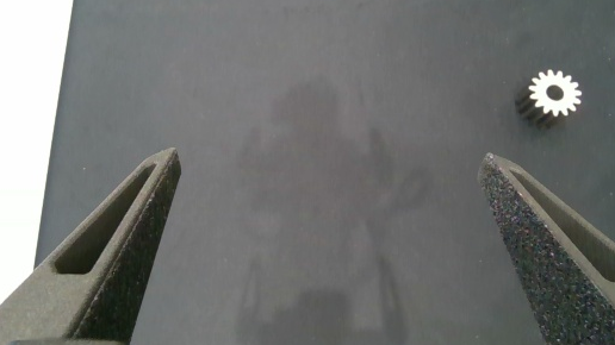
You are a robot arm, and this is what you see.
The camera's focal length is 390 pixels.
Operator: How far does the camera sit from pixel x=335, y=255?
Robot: 32.7 cm
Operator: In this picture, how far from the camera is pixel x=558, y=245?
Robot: 8.7 cm
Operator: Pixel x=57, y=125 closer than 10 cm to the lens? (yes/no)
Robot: No
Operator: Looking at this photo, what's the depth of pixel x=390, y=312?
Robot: 31.5 cm
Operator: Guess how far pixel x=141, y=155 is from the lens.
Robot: 35.2 cm
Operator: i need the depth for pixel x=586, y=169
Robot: 34.0 cm
